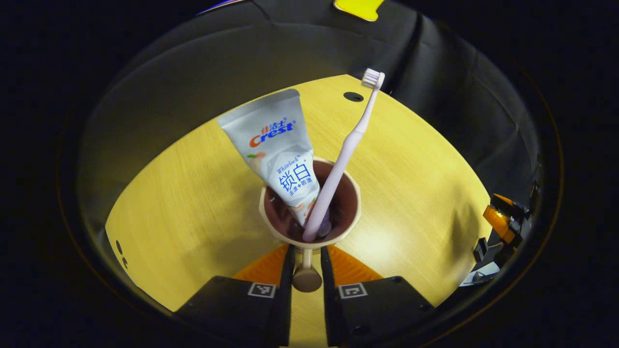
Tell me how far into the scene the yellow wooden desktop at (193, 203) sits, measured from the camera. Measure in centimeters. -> Along the camera's viewing axis, the yellow wooden desktop at (193, 203) is 21.6cm out.
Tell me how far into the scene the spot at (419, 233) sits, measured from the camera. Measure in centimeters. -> Along the camera's viewing axis, the spot at (419, 233) is 22.9cm out.
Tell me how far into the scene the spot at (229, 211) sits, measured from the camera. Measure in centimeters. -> Along the camera's viewing axis, the spot at (229, 211) is 22.0cm out.
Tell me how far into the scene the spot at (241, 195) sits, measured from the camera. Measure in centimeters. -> Along the camera's viewing axis, the spot at (241, 195) is 23.5cm out.
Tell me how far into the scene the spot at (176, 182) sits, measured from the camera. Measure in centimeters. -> Along the camera's viewing axis, the spot at (176, 182) is 22.6cm out.
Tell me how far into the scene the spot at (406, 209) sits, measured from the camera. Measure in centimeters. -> Along the camera's viewing axis, the spot at (406, 209) is 25.1cm out.
